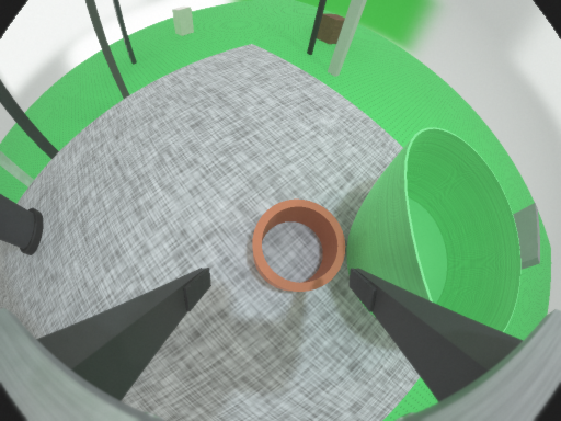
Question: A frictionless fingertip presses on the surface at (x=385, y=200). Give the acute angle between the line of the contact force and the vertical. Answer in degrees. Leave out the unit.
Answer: 88

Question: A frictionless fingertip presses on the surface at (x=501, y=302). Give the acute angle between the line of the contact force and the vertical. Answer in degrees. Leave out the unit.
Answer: 88

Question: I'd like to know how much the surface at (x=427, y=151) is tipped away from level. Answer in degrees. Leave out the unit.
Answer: 87

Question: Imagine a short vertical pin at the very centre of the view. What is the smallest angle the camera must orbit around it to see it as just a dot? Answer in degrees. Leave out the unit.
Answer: 23

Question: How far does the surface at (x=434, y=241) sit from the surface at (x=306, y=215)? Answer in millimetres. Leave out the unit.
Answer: 226

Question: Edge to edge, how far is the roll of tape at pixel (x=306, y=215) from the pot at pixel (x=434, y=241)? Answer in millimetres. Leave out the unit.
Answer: 12

